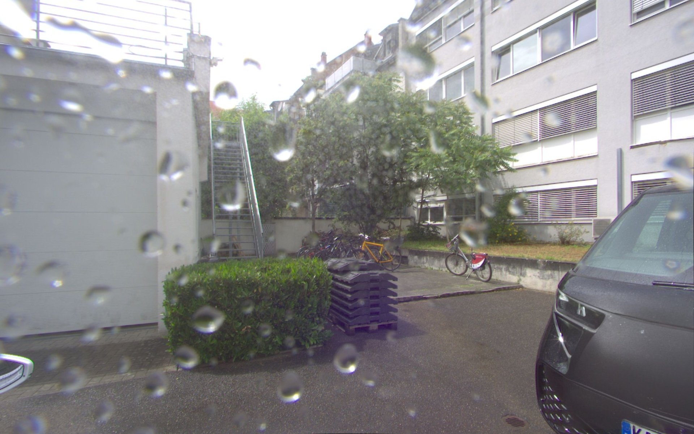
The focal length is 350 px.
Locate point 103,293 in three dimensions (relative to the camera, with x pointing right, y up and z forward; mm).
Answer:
(-4017, -1112, 5853)

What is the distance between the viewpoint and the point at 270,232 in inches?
658

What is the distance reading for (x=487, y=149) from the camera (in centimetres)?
1287

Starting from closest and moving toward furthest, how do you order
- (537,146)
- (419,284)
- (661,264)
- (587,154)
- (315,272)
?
(661,264), (315,272), (419,284), (587,154), (537,146)

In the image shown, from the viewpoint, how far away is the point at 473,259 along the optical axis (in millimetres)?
9050

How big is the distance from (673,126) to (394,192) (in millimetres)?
8701

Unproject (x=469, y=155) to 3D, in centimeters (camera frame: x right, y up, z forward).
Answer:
(409, 220, 1189)

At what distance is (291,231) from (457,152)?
8975mm

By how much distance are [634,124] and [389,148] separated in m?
7.83

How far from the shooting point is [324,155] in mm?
14044

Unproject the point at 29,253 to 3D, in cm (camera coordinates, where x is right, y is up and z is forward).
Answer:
(-494, -45, 551)

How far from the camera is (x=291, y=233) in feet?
58.4

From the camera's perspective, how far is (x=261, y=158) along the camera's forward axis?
16.9 metres

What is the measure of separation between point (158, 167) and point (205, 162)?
5750 mm

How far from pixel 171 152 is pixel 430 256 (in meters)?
8.09

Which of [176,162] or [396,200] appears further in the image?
[396,200]

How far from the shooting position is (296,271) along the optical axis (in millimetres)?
4342

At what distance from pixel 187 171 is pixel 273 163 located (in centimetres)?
1163

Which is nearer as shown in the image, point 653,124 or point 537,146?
point 653,124

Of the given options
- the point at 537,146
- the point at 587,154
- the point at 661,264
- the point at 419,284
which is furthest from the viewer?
the point at 537,146

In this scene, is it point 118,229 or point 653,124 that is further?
point 653,124

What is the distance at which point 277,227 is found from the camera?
17569mm

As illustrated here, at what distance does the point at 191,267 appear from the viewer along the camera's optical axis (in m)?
5.01
